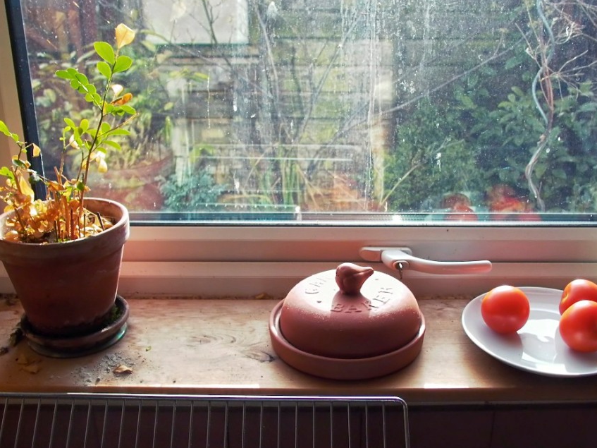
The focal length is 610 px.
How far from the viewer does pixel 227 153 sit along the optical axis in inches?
41.3

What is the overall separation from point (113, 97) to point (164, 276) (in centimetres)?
32

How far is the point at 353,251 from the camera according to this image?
1.08 m

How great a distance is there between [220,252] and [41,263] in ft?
1.08

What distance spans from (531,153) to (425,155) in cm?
18

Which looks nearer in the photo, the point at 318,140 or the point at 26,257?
the point at 26,257

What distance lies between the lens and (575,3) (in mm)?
956

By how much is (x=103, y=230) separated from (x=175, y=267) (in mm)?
207

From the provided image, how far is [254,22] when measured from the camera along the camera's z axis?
0.98 meters

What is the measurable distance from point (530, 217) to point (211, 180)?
566mm

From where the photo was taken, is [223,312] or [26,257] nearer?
[26,257]

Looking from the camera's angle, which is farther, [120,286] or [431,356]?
[120,286]

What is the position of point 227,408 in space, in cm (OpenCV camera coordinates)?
(-9, 24, 81)

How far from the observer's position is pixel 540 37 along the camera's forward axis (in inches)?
38.4

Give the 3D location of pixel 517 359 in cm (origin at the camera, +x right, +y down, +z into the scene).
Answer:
(32, 20, 88)

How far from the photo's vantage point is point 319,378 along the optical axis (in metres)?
0.88

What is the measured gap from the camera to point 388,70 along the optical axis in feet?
3.27

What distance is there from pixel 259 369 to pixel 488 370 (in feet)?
1.11

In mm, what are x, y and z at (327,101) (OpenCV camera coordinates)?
(48, -203, 1015)

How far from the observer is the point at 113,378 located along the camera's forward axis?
34.7 inches

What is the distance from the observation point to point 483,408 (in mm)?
923
